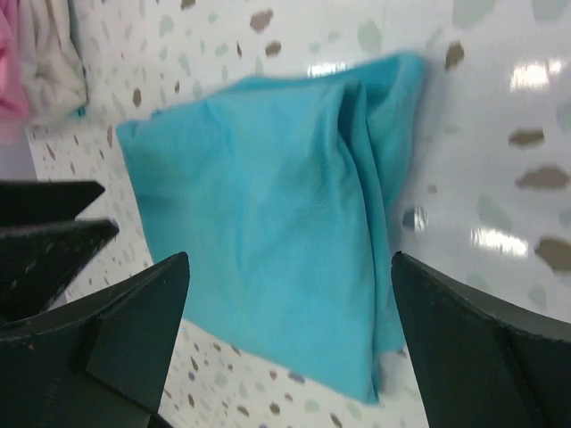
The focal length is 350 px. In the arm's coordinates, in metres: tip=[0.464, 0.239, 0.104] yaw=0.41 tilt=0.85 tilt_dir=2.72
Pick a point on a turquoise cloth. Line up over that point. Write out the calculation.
Turquoise cloth: pixel (270, 178)
Where the gripper would land: (353, 229)
Gap right in the picture ≈ -0.055 m
Gap up in the picture ≈ 0.023 m
Picture right, in the arm's axes = (cos(yaw), sin(yaw)) = (cos(0.41), sin(0.41)) = (0.917, 0.399)
Picture up, in the arm's axes = (-sin(yaw), cos(yaw)) = (-0.399, 0.917)
Move = gap right × picture right + gap up × picture up = -0.055 × (0.917, 0.399) + 0.023 × (-0.399, 0.917) = (-0.060, -0.001) m
Target = tip + move = (0.464, 0.239) + (-0.060, -0.001) = (0.404, 0.238) m
Distance to move = √((-0.060)² + (-0.001)²) = 0.060 m
Lined up already (within 0.02 m)? 0.060 ≥ 0.02, so no
